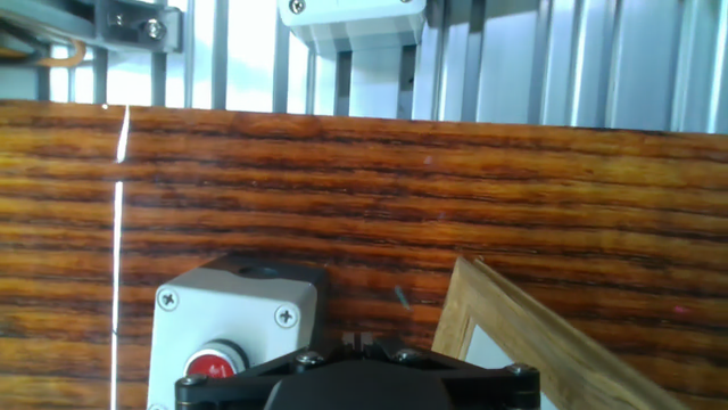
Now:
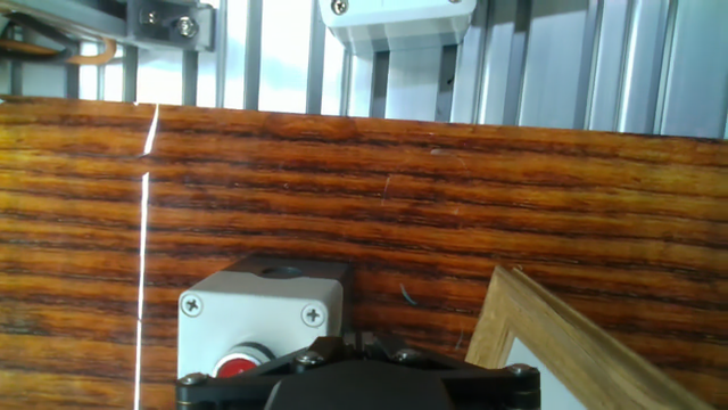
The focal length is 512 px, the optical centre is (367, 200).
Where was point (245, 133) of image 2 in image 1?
[213, 133]
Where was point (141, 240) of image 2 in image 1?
[115, 240]
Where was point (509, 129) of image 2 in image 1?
[467, 125]
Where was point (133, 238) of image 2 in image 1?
[106, 238]
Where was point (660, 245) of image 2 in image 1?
[614, 234]
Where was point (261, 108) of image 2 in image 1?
[228, 108]
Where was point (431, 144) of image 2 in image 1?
[393, 140]
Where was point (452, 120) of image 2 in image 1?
[413, 117]
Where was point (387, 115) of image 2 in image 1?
[351, 113]
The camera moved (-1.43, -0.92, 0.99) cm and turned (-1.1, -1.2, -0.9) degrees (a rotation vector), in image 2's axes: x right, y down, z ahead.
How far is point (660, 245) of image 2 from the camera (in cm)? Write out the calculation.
Same point in image 1: (614, 234)
Lens distortion: small
Corrected for the turn = (614, 234) rotated by (1.1, 1.2, 0.9) degrees = (627, 228)
Shift in x = 627 - 660 = -33 px
Pixels from centre = 627 - 367 = 260 px
Depth = (focal length * move right - pixels from centre * move ahead) / shift = (512 * (-1.43) - 260 * 0.99) / (-33) = (-732.16 - 257.4) / (-33) = -989.56 / (-33) = 30.0 cm
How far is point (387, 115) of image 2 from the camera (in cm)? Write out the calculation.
Same point in image 1: (351, 113)
Lens distortion: small
Corrected for the turn = (351, 113) rotated by (1.1, 1.2, 0.9) degrees = (363, 103)
Shift in x = 363 - 387 = -24 px
Pixels from centre = 363 - 367 = -4 px
Depth = (focal length * move right - pixels from centre * move ahead) / shift = (512 * (-1.43) - (-4) * 0.99) / (-24) = (-732.16 - (-3.96)) / (-24) = -728.2 / (-24) = 30.3 cm
